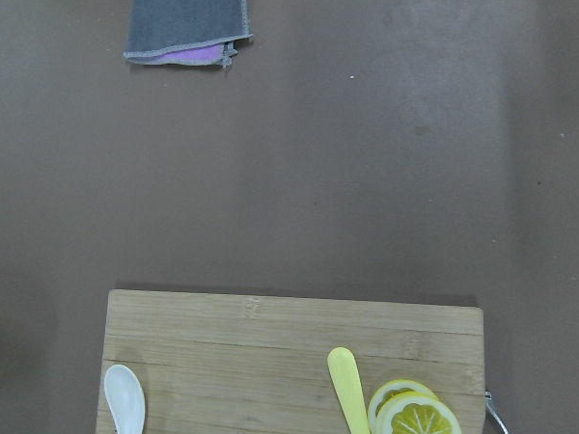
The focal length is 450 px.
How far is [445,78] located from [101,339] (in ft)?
1.32

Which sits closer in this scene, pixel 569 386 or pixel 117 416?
pixel 569 386

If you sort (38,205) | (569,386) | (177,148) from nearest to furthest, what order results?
(569,386)
(177,148)
(38,205)

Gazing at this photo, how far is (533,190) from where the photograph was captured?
0.36 meters

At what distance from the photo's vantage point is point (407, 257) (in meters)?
0.38

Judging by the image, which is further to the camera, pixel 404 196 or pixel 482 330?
pixel 404 196

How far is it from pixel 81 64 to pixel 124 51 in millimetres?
61

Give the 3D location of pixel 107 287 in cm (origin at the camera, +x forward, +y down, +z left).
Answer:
(44.1, 7.0, 17.9)

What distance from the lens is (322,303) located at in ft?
1.22

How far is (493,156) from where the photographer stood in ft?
1.22

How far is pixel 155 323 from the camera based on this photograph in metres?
0.41

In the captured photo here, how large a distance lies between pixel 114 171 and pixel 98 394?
0.720 feet

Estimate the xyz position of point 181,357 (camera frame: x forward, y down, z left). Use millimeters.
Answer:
(394, 124, 95)

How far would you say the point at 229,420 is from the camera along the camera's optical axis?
0.38 meters

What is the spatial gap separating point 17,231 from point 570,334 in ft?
1.73

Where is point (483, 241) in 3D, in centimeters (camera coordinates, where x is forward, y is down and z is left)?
(36.4, 2.0, -15.9)

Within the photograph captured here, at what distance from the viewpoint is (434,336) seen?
1.137ft

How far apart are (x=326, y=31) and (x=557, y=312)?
0.32m

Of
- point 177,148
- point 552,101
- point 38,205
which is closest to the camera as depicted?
point 552,101

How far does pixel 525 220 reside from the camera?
14.12 inches

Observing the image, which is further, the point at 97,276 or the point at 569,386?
the point at 97,276

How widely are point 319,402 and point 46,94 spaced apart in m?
0.43

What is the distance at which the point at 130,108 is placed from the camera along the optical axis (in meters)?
0.47
